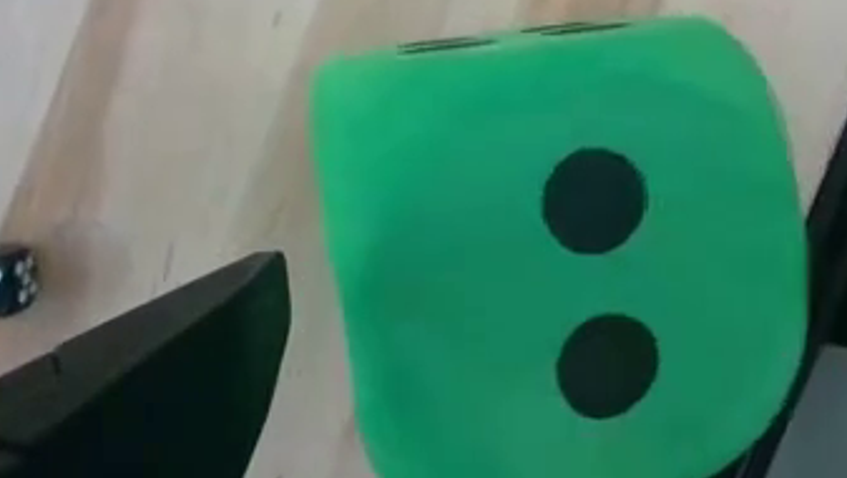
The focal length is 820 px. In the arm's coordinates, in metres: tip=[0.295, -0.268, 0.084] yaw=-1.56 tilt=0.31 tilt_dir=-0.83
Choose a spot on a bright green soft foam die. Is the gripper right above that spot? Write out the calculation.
Bright green soft foam die: at (564, 205)
Where the gripper would land: (555, 250)
Error right in the picture ≈ 0.002 m
Error up in the picture ≈ 0.007 m
Picture right, in the arm's axes = (cos(yaw), sin(yaw)) = (cos(-1.56), sin(-1.56)) = (0.011, -1.000)
Picture up, in the arm's axes = (-sin(yaw), cos(yaw)) = (1.000, 0.011)
Move = error right × picture right + error up × picture up = 0.002 × (0.011, -1.000) + 0.007 × (1.000, 0.011) = (0.007, -0.002) m
Target = tip + move = (0.295, -0.268) + (0.007, -0.002) = (0.302, -0.270) m
Distance to move = √(0.007² + (-0.002)²) = 0.007 m
Lined up (within 0.02 m)? 0.007 < 0.02, so yes
